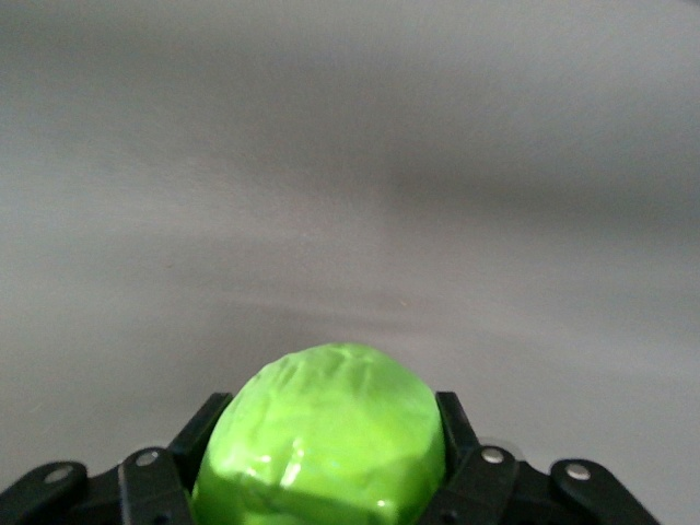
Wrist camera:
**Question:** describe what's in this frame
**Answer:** A shiny, bright green rounded object with a wrinkled surface sits between two black gripper fingers, against a plain grey surface.

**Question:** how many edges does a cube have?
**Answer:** A cube has 12 edges.

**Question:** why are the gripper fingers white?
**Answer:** They're black, not white.

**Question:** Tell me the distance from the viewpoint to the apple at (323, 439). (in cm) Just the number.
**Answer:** 11.6

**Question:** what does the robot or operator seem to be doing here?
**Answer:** It looks like the gripper is grasping or holding a rounded green object.

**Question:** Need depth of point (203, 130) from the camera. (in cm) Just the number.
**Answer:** 27.5

